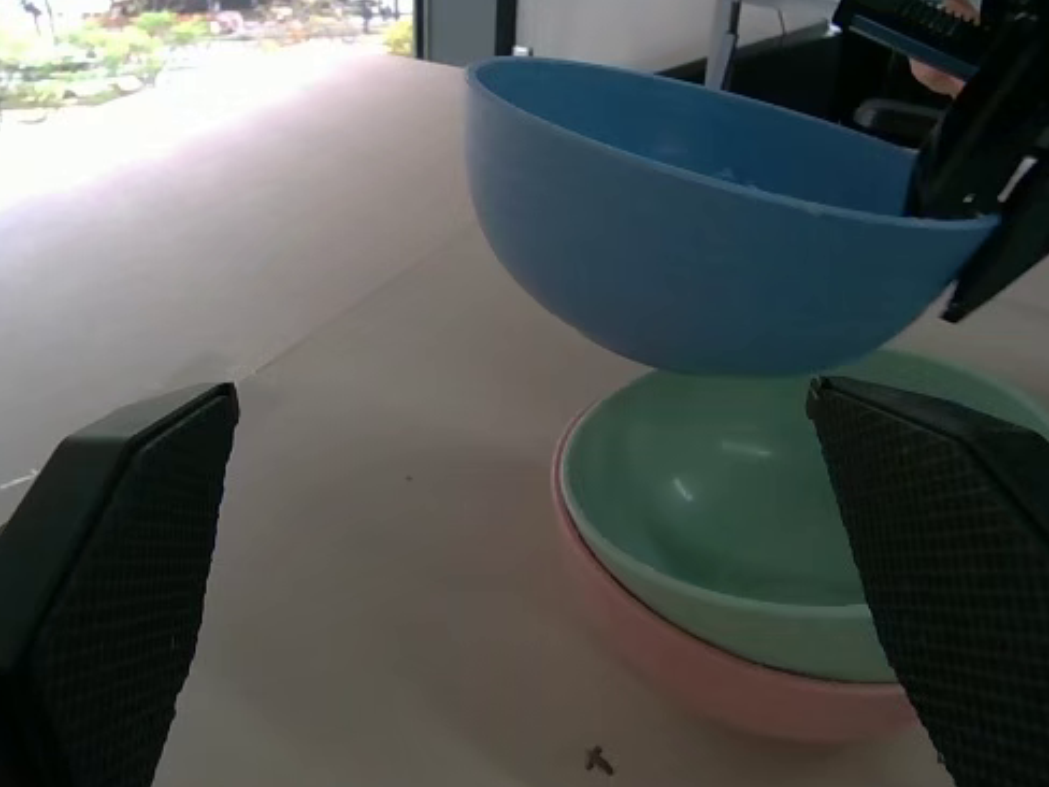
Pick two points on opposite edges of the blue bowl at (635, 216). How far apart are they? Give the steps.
Physical size ≈ 12.9 cm
Edge pixels: (469, 178), (944, 289)
Apparent size = √((944 − 469)² + (289 − 178)²) = 488 px
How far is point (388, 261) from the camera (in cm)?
47.8
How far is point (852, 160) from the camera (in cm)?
30.2
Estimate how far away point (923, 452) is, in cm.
8.0
